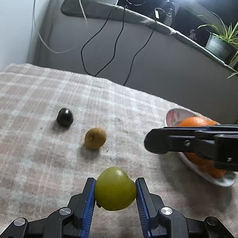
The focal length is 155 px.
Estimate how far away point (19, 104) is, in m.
0.198
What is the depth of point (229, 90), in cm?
63.9
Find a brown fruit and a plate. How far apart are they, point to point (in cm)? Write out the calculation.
Brown fruit: pixel (95, 138), depth ≈ 18.4 cm
Plate: pixel (174, 115), depth ≈ 27.2 cm
Offset in the image plane ≈ 14.0 cm
Depth offset = 27.2 − 18.4 = 8.8 cm
Distance = √(offset in the image plane² + depth offset²) = √(14.0² + 8.8²) = 16.5 cm
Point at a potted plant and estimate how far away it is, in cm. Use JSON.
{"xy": [222, 43], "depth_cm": 49.7}
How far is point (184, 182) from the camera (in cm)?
20.2
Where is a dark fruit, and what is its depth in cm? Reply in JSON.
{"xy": [65, 117], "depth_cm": 19.4}
